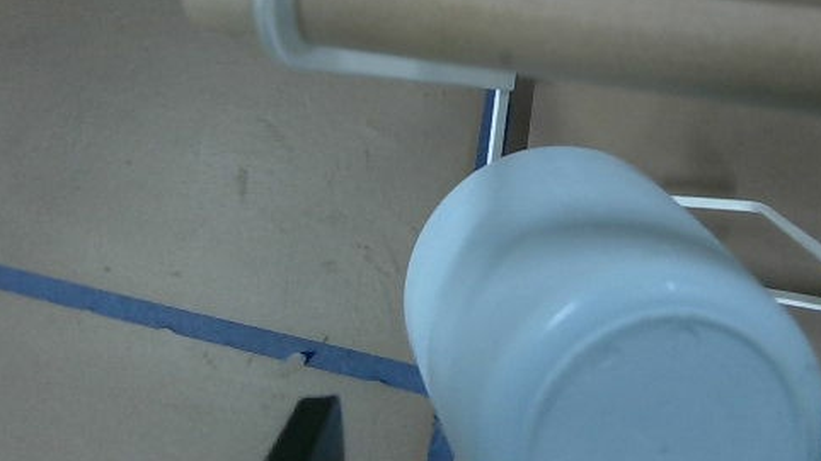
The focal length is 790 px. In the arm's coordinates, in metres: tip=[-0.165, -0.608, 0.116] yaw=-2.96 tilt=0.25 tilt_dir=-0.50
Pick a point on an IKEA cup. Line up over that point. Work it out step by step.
IKEA cup: at (608, 381)
Spot straight below the gripper: (579, 416)
Gap right in the picture ≈ 0.011 m
Gap up in the picture ≈ 0.019 m
Picture right, in the arm's axes = (cos(yaw), sin(yaw)) = (cos(-2.96), sin(-2.96)) = (-0.984, -0.181)
Picture up, in the arm's axes = (-sin(yaw), cos(yaw)) = (0.181, -0.984)
Move = gap right · picture right + gap up · picture up = 0.011 · (-0.984, -0.181) + 0.019 · (0.181, -0.984) = (-0.007, -0.021) m
Goal = tip + move = (-0.165, -0.608) + (-0.007, -0.021) = (-0.172, -0.629) m
Length of the move = √((-0.007)² + (-0.021)²) = 0.022 m
Lined up already (within 0.02 m)? 0.022 ≥ 0.02, so no
